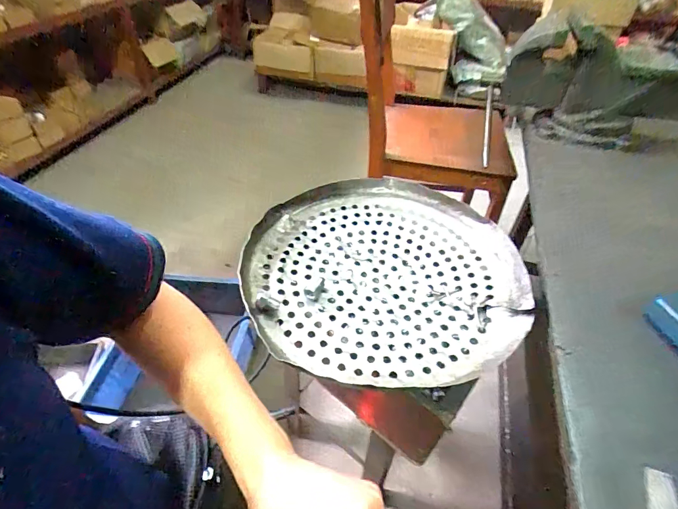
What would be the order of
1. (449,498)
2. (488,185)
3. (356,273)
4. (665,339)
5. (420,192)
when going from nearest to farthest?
(665,339), (356,273), (420,192), (449,498), (488,185)

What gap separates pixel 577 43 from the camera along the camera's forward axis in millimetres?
741

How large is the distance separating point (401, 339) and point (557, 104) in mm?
660

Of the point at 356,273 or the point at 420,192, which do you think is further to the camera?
the point at 420,192

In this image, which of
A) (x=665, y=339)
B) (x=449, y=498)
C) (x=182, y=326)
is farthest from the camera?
(x=449, y=498)

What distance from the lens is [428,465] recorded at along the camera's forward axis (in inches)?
35.76

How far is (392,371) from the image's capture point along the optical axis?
17.70 inches

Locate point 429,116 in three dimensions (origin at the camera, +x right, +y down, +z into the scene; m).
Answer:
(0.282, -0.430, 1.210)

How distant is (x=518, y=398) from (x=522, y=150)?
1.839 feet

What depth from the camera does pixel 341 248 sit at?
61.0cm

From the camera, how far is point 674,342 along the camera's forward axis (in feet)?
1.410

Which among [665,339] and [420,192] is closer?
[665,339]

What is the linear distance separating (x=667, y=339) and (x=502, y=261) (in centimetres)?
20.2

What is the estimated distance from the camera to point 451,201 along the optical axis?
2.149ft

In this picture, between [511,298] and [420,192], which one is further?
[420,192]

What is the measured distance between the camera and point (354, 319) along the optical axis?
0.512 meters

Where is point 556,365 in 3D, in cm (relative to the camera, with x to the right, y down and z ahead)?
(23.8, 12.1, 42.2)

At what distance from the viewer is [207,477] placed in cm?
40.5

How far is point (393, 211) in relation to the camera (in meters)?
0.663

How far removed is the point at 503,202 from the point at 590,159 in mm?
268

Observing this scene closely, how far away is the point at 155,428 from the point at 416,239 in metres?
0.443

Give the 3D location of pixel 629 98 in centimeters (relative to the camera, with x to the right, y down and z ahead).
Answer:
(55.2, -29.7, 73.7)

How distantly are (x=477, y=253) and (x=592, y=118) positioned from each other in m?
0.430
